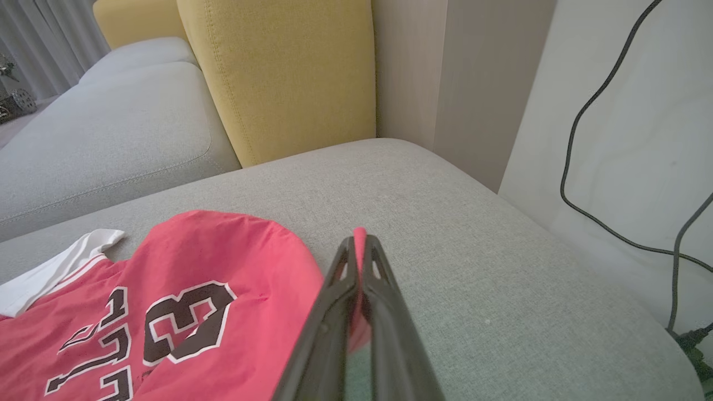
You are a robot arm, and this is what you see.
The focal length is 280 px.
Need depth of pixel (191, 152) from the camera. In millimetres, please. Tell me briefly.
Pixel (191, 152) is at a depth of 550 millimetres.
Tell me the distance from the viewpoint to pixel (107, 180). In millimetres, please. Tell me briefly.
Pixel (107, 180) appears at a camera distance of 488 millimetres.
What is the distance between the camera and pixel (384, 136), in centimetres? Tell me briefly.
Pixel (384, 136) sits 63.7 centimetres from the camera.
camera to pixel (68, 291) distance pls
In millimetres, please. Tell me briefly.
The distance between the lens and pixel (68, 291) is 235 millimetres.
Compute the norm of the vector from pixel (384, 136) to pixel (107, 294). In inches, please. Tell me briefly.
A string stretched from pixel (384, 136) to pixel (107, 294) would measure 22.1 inches.
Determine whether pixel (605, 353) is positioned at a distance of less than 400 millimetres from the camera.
Yes
